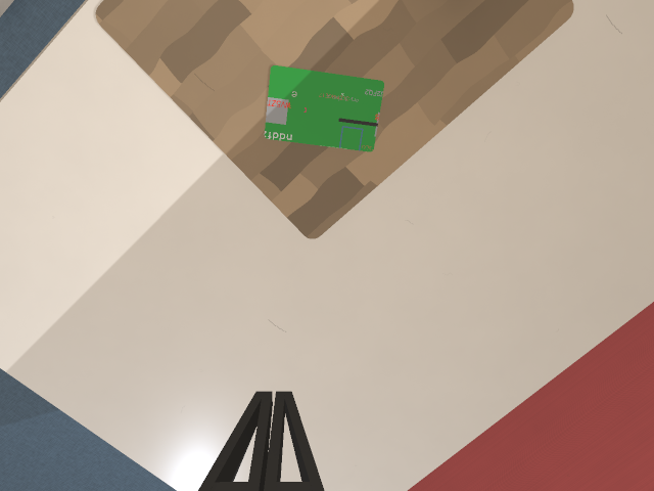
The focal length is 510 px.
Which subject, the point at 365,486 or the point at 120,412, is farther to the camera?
the point at 365,486

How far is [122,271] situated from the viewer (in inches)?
16.50

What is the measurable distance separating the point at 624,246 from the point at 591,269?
0.113 feet

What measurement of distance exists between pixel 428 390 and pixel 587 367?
33.1 cm

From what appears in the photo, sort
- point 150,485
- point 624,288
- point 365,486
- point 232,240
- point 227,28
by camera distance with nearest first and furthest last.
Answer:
point 227,28
point 232,240
point 624,288
point 365,486
point 150,485

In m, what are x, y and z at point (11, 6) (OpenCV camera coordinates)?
(-0.645, -0.488, 1.040)

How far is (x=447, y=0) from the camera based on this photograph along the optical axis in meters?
0.369

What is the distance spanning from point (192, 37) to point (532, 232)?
0.314 m

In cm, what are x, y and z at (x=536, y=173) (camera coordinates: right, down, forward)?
(17.3, -5.9, 41.8)

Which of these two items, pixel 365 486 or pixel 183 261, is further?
pixel 365 486

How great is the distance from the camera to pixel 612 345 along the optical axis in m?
0.685

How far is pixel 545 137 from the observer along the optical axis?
1.341 feet

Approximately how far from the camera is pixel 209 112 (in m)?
0.382

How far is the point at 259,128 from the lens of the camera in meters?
0.388

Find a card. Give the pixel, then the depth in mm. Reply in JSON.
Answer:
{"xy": [323, 108], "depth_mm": 387}

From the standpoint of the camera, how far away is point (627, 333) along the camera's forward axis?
68.0 cm

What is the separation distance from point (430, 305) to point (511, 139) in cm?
15.5

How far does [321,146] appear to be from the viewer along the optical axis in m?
0.397
